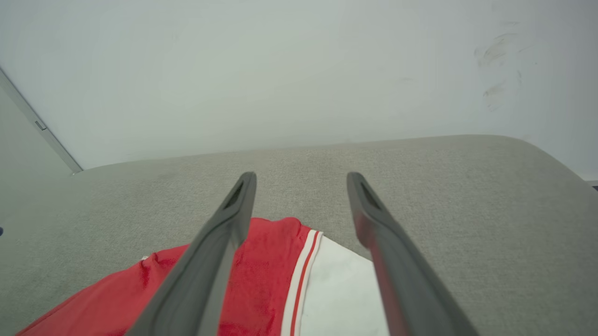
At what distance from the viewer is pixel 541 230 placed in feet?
0.783

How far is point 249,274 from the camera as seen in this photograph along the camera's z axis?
23.9cm

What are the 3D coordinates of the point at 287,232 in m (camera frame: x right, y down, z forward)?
(-0.012, 0.081, 0.274)

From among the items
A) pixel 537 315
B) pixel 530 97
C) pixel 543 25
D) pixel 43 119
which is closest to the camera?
pixel 537 315

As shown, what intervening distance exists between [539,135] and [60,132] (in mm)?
1523

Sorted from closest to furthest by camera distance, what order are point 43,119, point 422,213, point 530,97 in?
point 422,213, point 530,97, point 43,119

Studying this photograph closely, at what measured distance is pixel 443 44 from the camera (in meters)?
0.493

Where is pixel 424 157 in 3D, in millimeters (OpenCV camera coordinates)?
(215, -14, 383)

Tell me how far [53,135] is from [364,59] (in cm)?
111.8

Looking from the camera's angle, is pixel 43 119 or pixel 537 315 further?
pixel 43 119

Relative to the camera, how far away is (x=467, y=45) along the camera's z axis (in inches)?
19.11

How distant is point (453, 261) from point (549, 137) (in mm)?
629

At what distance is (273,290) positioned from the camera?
0.228 metres

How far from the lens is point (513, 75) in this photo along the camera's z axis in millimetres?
503

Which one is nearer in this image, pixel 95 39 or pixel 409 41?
pixel 409 41

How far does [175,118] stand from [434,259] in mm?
730

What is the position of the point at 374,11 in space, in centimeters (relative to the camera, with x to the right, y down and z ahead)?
(16.4, -32.8, 47.9)

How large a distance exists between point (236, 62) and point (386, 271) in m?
0.613

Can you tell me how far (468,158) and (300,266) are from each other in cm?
32.2

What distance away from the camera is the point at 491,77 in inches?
20.20

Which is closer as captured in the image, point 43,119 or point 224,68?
point 224,68

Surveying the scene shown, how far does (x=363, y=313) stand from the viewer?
204mm

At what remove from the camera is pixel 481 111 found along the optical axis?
1.832 feet
